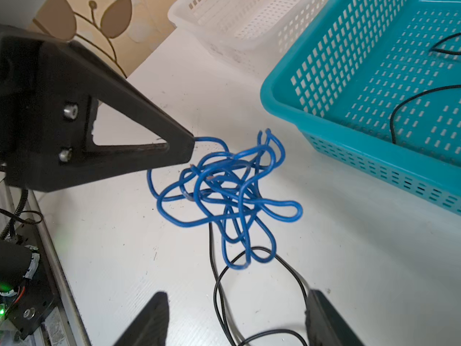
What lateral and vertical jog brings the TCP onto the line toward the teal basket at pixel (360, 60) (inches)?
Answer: 6.7in to the right and 2.4in up to line up with the teal basket.
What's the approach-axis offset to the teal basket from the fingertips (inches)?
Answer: Close to 11.8in.
